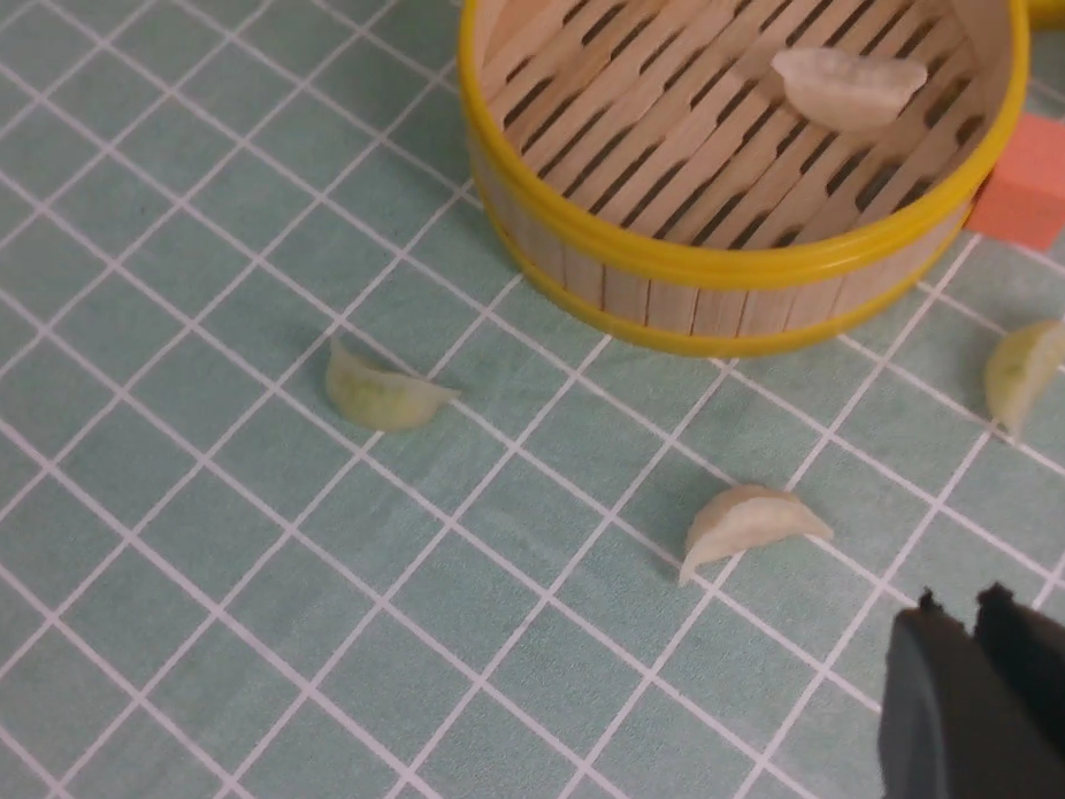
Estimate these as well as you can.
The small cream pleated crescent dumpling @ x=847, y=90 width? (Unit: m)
0.030 meters
